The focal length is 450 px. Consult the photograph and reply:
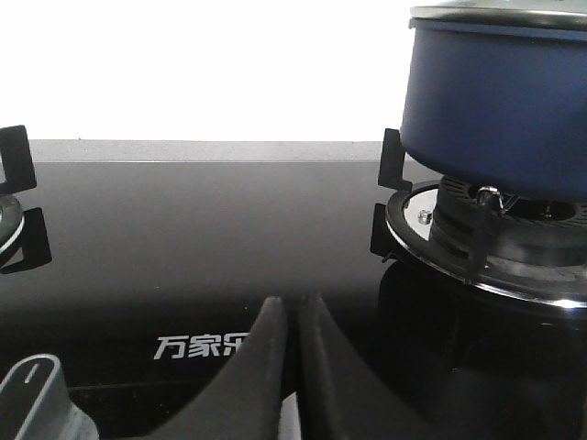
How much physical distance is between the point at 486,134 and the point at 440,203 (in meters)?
0.082

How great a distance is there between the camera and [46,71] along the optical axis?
49.3 centimetres

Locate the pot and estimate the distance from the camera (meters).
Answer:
(500, 110), 0.237 meters

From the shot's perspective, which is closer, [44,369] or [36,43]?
[44,369]

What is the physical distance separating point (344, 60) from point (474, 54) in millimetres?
308

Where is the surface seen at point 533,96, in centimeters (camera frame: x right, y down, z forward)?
(11.8, -5.2, 22.5)

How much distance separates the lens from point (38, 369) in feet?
0.632

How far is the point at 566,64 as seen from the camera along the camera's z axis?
0.702 ft

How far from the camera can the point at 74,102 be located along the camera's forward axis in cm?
50.9

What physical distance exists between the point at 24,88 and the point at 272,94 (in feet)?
0.888

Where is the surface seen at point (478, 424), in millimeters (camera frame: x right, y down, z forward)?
(75, 91, 187)

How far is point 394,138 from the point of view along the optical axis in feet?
1.183

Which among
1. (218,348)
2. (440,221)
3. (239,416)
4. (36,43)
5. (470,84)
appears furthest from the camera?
(36,43)

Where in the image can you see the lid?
[500,14]

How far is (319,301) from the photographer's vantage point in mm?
105

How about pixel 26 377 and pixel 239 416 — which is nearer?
pixel 239 416

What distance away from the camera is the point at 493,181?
249 millimetres

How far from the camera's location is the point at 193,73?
1.685 ft

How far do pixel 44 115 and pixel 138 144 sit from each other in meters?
0.107
